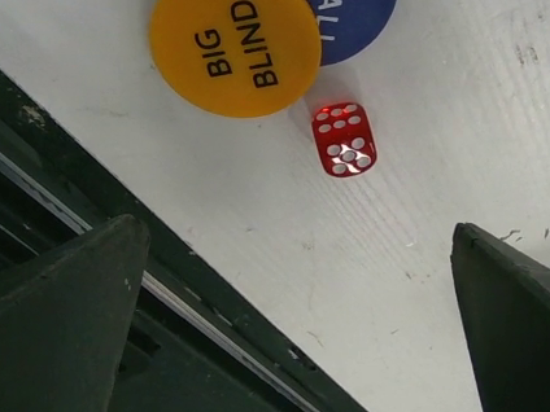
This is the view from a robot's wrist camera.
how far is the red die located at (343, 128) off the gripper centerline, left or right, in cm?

It's 1.3 cm right.

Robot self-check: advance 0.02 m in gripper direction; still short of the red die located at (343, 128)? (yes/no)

Yes.

